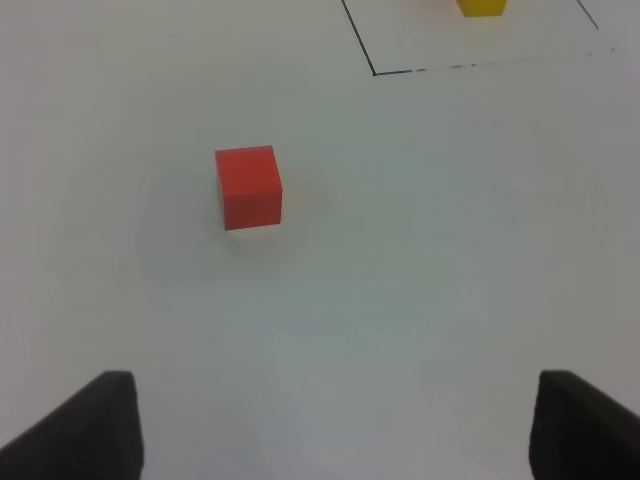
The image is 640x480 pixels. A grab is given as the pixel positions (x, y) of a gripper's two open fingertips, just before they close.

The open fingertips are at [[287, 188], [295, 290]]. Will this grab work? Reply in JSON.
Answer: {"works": false, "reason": "finger_hits_object"}

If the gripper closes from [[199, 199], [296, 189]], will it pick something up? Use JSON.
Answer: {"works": true}

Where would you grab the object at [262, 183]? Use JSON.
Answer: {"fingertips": [[204, 203], [293, 193]]}

